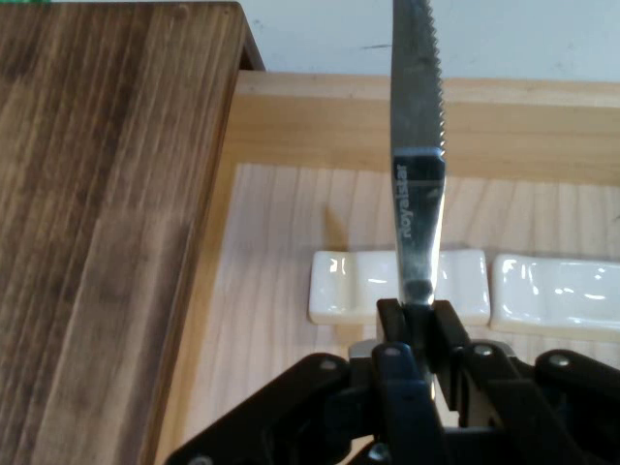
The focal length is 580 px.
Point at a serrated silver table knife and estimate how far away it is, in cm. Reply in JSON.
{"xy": [417, 184], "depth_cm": 16.8}
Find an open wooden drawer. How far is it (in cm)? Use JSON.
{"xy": [291, 126], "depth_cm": 35.5}
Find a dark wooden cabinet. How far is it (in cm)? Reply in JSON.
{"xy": [87, 223], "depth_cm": 29.0}
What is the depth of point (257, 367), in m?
0.364
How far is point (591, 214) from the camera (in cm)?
36.6
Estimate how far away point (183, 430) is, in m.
0.357
